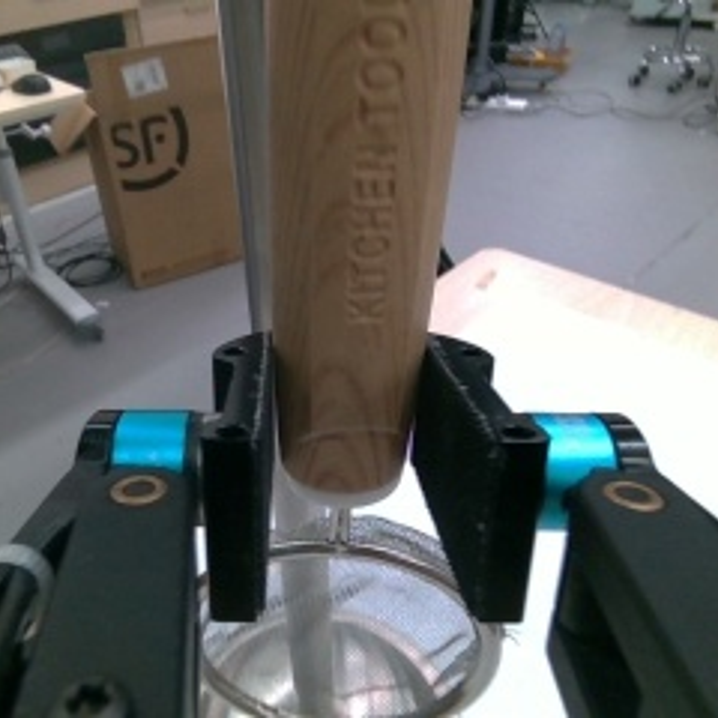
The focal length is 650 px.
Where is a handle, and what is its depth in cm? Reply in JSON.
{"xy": [366, 55], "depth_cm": 7.8}
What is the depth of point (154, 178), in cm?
180.2
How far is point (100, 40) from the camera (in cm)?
238.7
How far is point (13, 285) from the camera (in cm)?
201.5
